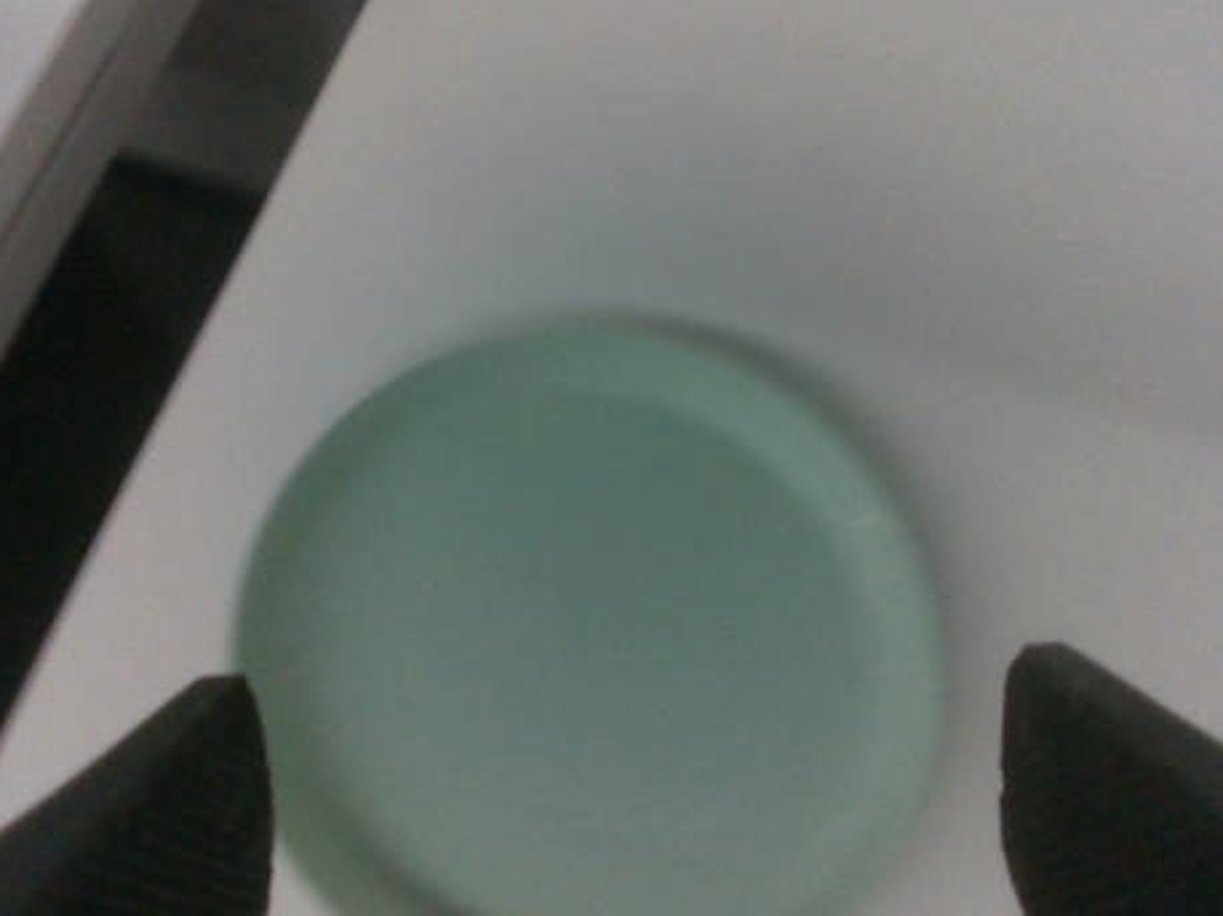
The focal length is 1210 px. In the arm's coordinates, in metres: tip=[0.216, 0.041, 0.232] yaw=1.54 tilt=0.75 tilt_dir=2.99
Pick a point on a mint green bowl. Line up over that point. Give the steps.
Mint green bowl: at (588, 644)
Going straight down, the gripper lands at: (552, 860)
Error right in the picture ≈ 0.011 m
Error up in the picture ≈ 0.055 m
Picture right, in the arm's axes = (cos(yaw), sin(yaw)) = (cos(1.54), sin(1.54)) = (0.031, 1.000)
Picture up, in the arm's axes = (-sin(yaw), cos(yaw)) = (-1.000, 0.031)
Move = error right × picture right + error up × picture up = 0.011 × (0.031, 1.000) + 0.055 × (-1.000, 0.031) = (-0.055, 0.013) m
Target = tip + move = (0.216, 0.041) + (-0.055, 0.013) = (0.161, 0.054) m
Length of the move = √((-0.055)² + 0.013²) = 0.057 m
Lined up to begin with (within 0.02 m)? 0.057 ≥ 0.02, so no
